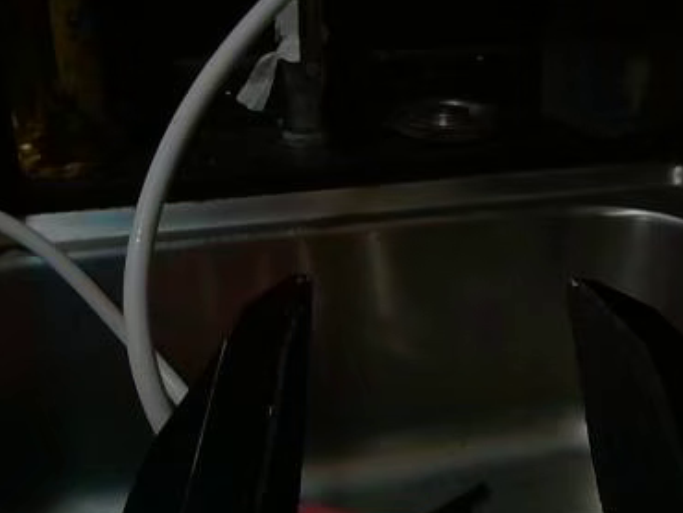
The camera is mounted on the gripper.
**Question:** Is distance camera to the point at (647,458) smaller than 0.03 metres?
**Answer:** no

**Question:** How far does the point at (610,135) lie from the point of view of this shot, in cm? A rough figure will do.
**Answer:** 51 centimetres

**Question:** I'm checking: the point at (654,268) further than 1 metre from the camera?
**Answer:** no

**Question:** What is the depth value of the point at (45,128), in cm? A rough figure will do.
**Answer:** 46 centimetres

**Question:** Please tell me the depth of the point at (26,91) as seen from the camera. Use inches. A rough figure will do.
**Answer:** 18 inches

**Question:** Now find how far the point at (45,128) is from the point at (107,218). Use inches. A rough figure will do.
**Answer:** 3 inches

